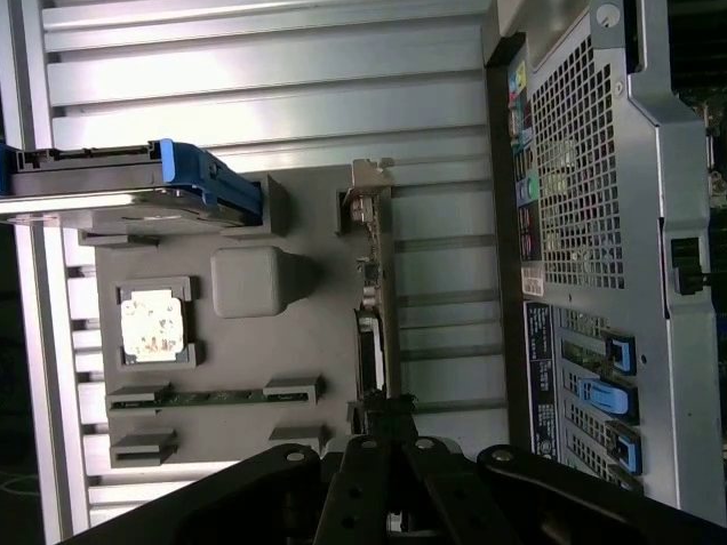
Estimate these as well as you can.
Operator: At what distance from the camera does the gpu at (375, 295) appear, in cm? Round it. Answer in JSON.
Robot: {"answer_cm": 25}
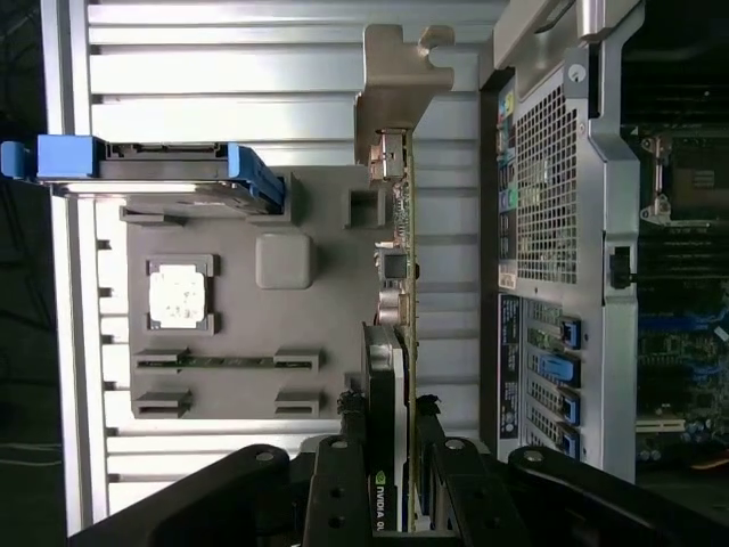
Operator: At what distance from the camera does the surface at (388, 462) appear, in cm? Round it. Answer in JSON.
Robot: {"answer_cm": 14}
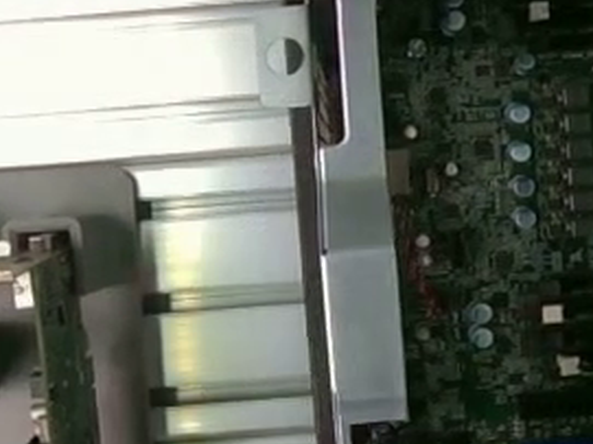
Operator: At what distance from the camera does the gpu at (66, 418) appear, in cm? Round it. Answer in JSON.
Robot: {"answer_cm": 31}
